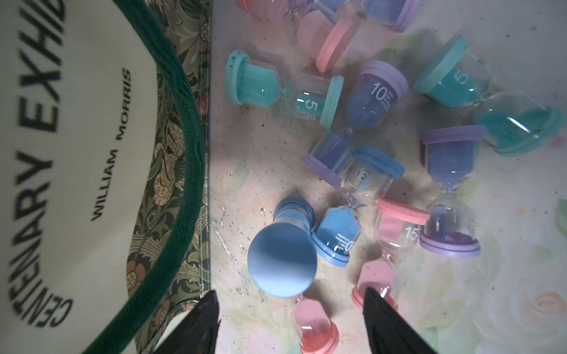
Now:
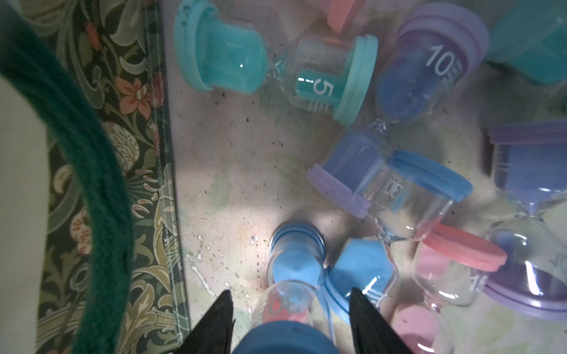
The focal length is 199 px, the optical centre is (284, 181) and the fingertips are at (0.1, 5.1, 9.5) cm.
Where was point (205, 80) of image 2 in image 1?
[239, 99]
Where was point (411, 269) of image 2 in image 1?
[375, 234]
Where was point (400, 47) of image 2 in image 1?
[359, 82]
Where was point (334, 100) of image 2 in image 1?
[318, 112]
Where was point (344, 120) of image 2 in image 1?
[325, 125]
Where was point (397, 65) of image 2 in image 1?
[357, 93]
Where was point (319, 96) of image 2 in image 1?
[309, 110]
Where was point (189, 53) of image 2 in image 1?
[232, 83]
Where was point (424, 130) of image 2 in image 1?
[381, 135]
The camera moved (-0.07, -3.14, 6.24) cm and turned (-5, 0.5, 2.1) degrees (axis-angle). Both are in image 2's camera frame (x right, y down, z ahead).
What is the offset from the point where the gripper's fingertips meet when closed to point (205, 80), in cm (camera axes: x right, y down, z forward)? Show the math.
Match in image 1: (239, 99)
Lens distortion: small
With the camera's turn undone = (239, 99) rotated by (5, -0.5, -2.1) degrees = (232, 80)
Shift in x = 232 - 205 = 27 px
Pixels from centre = 232 - 284 = -52 px
Depth = (focal length × move right - pixels from centre × move ahead) / shift = (199 × (-0.07) - (-52) × 6.24) / 27 = (-13.93 - (-324.48)) / 27 = 310.55 / 27 = 11.5 cm
Right of the camera ≈ -4.6 cm
Down from the camera ≈ -5.4 cm
Offset = (right, down, depth) - fingertips = (-4.6, -5.4, 11.5) - (0.1, 5.1, 9.5) = (-4.7, -10.5, 2.0) cm
Between the fingers? no
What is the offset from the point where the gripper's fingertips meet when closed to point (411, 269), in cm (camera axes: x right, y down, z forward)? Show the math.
Match in image 1: (375, 234)
Lens distortion: small
With the camera's turn undone = (375, 234) rotated by (5, -0.5, -2.1) degrees = (373, 212)
Shift in y = 212 - 269 = -57 px
Pixels from centre = 212 - 181 = 31 px
Depth = (focal length × move down - pixels from centre × move ahead) / shift = (199 × (-3.14) - 31 × 6.24) / (-57) = (-624.86 - 193.44) / (-57) = -818.3 / (-57) = 14.4 cm
Right of the camera ≈ 9.2 cm
Down from the camera ≈ 5.9 cm
Offset = (right, down, depth) - fingertips = (9.2, 5.9, 14.4) - (0.1, 5.1, 9.5) = (9.1, 0.8, 4.9) cm
Between the fingers? no
